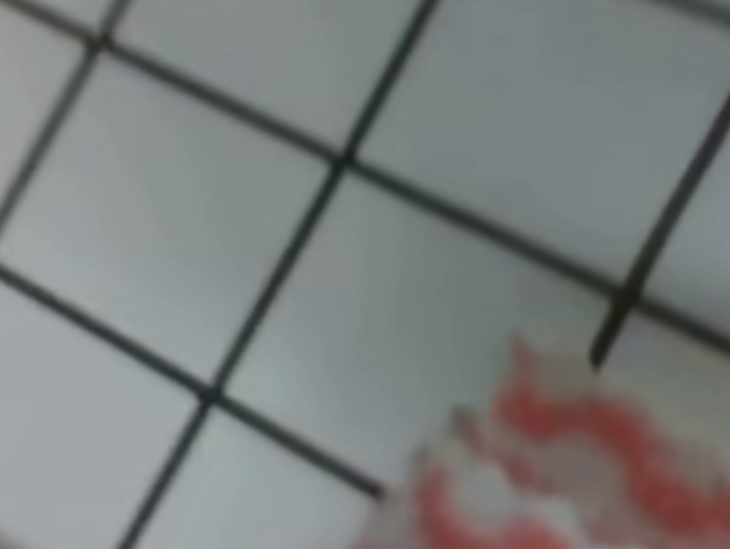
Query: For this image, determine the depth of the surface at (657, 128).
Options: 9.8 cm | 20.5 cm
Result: 20.5 cm
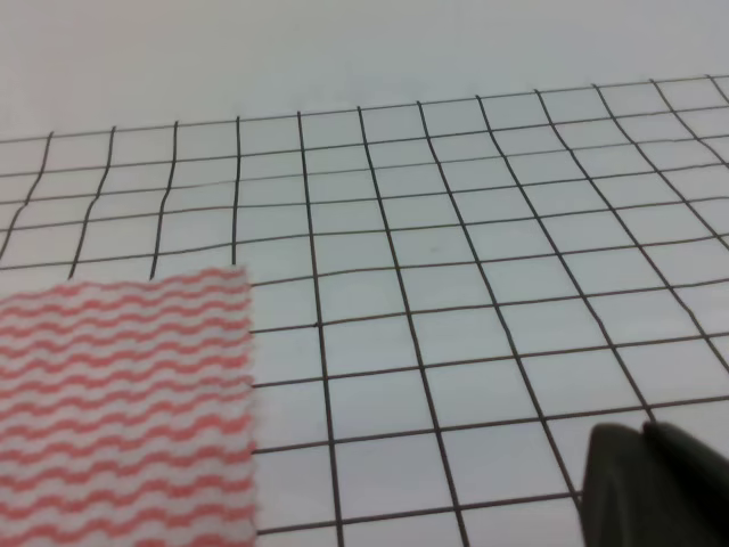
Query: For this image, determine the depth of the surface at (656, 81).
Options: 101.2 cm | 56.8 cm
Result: 56.8 cm
